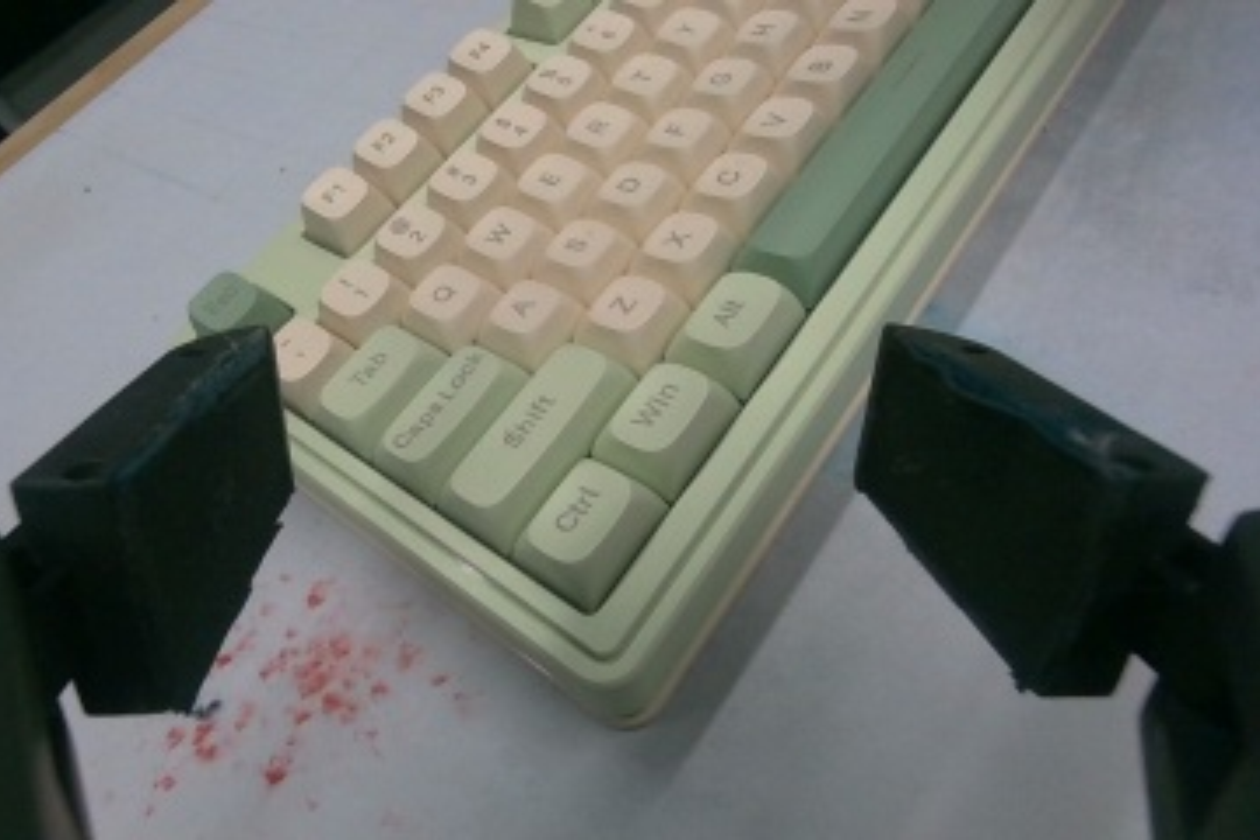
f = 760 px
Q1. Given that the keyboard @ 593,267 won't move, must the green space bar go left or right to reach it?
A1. left

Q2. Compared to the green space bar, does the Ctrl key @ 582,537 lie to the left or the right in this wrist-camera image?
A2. left

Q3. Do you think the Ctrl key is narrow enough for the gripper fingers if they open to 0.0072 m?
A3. nope

